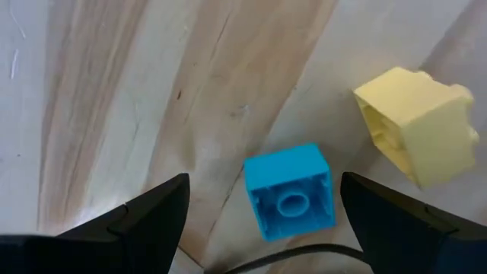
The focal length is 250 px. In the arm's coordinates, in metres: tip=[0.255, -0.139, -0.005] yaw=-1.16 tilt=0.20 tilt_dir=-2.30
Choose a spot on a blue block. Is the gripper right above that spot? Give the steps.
Blue block: pixel (289, 199)
Where the gripper would land: (268, 182)
Offset right in the image ≈ 0.006 m
Offset up in the image ≈ 0.002 m
Image right, in the arm's axes = (cos(yaw), sin(yaw)) = (cos(-1.16), sin(-1.16)) = (0.399, -0.917)
Image up, in the arm's axes = (-sin(yaw), cos(yaw)) = (0.917, 0.399)
Move = offset right × image right + offset up × image up = 0.006 × (0.399, -0.917) + 0.002 × (0.917, 0.399) = (0.004, -0.005) m
New position = tip + move = (0.255, -0.139) + (0.004, -0.005) = (0.259, -0.144) m
Length of the move = √(0.004² + (-0.005)²) = 0.006 m
Lined up (within 0.02 m)? 0.006 < 0.02, so yes
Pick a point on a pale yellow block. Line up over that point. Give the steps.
Pale yellow block: pixel (418, 125)
Where the gripper would land: (268, 182)
Offset right in the image ≈ 0.041 m
Offset up in the image ≈ 0.038 m
Image right, in the arm's axes = (cos(yaw), sin(yaw)) = (cos(-1.16), sin(-1.16)) = (0.399, -0.917)
Image up, in the arm's axes = (-sin(yaw), cos(yaw)) = (0.917, 0.399)
Move = offset right × image right + offset up × image up = 0.041 × (0.399, -0.917) + 0.038 × (0.917, 0.399) = (0.051, -0.022) m
New position = tip + move = (0.255, -0.139) + (0.051, -0.022) = (0.306, -0.161) m
Length of the move = √(0.051² + (-0.022)²) = 0.056 m
Lined up to begin with (within 0.02 m)? 0.056 ≥ 0.02, so no
